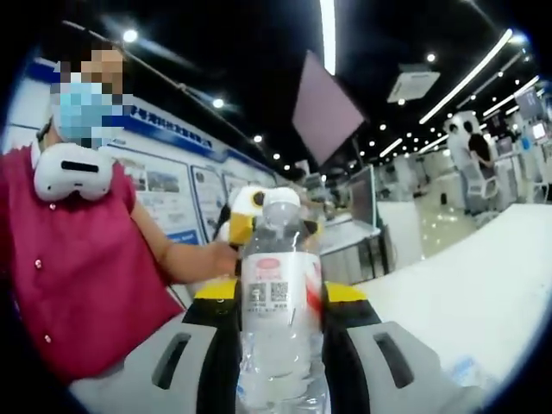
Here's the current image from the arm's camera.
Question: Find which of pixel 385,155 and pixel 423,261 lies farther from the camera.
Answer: pixel 385,155

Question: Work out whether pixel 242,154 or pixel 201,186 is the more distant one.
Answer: pixel 242,154

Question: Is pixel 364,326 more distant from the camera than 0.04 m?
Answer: yes

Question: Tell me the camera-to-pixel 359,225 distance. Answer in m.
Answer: approximately 0.80 m

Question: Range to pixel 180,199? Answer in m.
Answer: approximately 1.74 m

